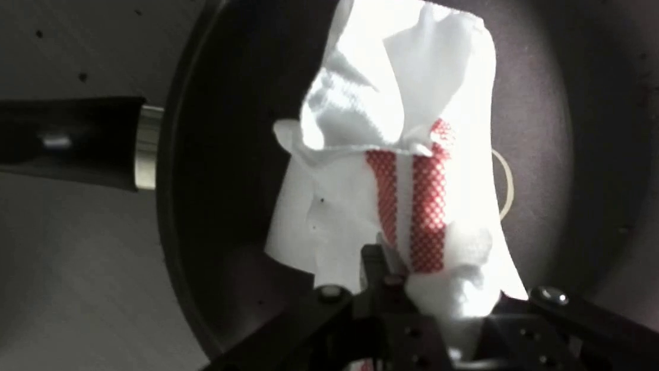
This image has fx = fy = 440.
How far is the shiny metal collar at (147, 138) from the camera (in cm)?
20.1
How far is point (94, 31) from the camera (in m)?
0.22
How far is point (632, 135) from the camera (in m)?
0.25
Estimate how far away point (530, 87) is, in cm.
24.4
